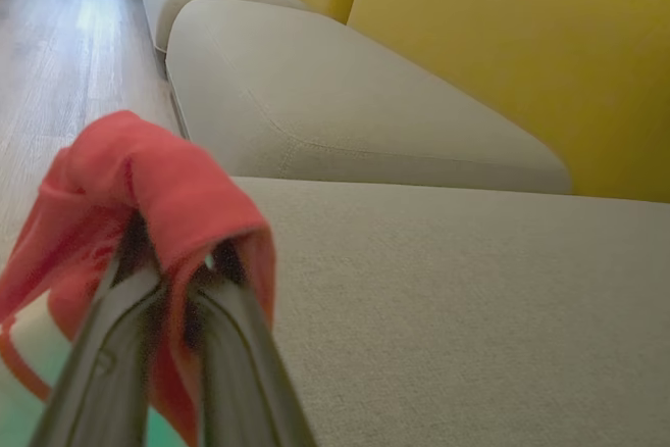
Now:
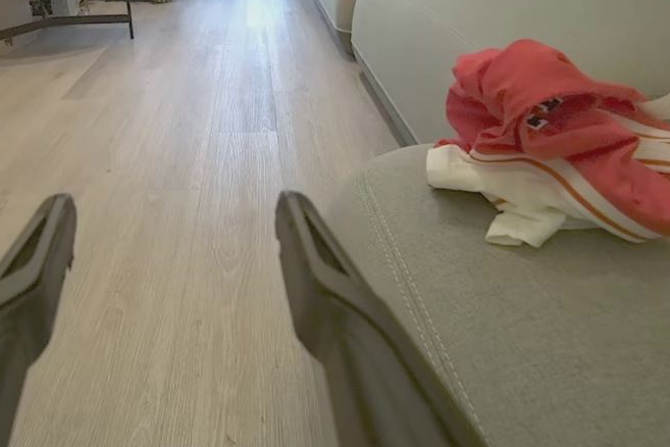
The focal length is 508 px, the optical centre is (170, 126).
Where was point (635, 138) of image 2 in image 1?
moved
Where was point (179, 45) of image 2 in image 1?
[2, 34]
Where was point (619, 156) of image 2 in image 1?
moved
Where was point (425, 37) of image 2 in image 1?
[216, 71]
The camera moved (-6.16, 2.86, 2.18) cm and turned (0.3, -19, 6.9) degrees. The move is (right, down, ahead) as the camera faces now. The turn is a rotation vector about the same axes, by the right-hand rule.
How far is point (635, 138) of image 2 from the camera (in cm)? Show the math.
In image 1: it moved, so can't triangulate
Estimated depth ≈ 29.8 cm
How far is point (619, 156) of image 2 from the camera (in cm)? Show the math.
In image 1: it moved, so can't triangulate
Estimated depth ≈ 29.6 cm
